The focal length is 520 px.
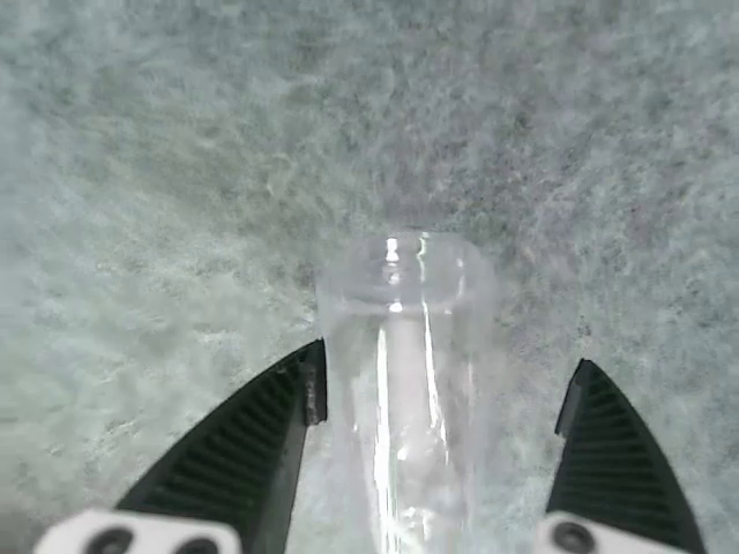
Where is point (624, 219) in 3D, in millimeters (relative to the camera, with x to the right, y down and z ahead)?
(66, -16, 143)

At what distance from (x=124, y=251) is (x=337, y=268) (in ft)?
0.22

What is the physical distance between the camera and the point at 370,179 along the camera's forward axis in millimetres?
147

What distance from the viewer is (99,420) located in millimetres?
189

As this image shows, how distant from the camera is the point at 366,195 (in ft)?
0.49

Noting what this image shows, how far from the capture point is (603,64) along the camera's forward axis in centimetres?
13.1

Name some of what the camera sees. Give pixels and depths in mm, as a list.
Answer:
- open-necked bottle [404,335]: 154 mm

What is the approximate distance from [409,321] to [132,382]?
101 millimetres

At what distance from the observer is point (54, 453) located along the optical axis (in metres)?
0.20

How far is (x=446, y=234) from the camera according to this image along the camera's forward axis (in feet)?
0.49

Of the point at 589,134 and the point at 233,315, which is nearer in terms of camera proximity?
the point at 589,134

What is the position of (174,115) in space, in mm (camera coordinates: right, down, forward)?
(-58, -46, 148)

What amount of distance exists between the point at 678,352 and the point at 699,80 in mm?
76

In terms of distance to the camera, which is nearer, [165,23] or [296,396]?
[296,396]

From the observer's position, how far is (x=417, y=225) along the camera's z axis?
15.0 cm

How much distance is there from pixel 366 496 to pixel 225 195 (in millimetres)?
109

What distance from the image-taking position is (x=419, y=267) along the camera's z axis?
0.15 meters

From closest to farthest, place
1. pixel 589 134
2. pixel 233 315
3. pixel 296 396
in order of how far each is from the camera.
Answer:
pixel 296 396
pixel 589 134
pixel 233 315
